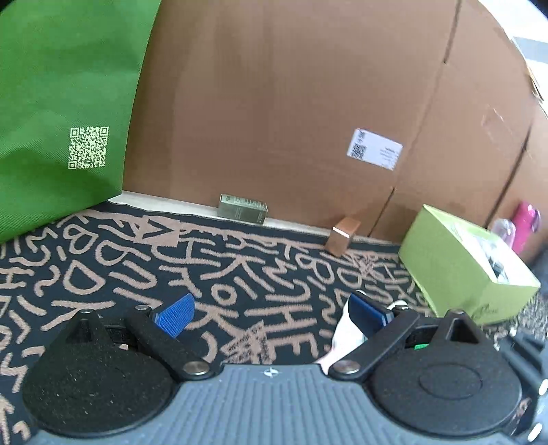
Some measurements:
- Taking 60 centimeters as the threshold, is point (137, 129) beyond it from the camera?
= No
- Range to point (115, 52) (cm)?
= 15.1
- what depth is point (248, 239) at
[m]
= 0.286
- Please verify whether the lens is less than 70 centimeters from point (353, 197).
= Yes
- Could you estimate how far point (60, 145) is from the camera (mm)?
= 155
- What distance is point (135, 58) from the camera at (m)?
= 0.171
